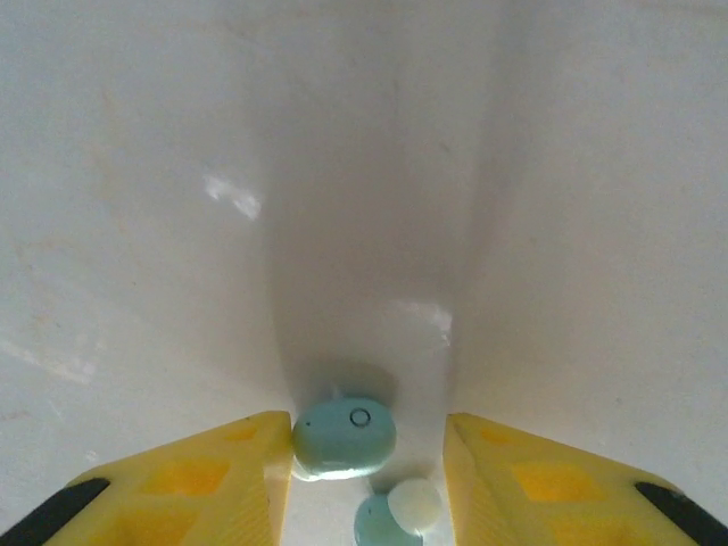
Question: how far away is pixel [428, 298] from the camera in this shot
Answer: 0.082 m.

Question: how far away is pixel [75, 491] from the camera in this shot
Answer: 0.060 m.

Question: how far away is pixel [18, 487] from the camera in this shot
Answer: 0.132 m.

Question: how far away is pixel [575, 254] from the camera in this shot
Answer: 0.074 m.

Question: how far away is pixel [159, 132] from the camera in this shot
Answer: 0.071 m.

Question: how far away is pixel [482, 167] from the camera in this shot
Answer: 0.068 m.

Question: How far away does pixel [718, 233] sit from the point where this was shot?
Answer: 0.069 m.

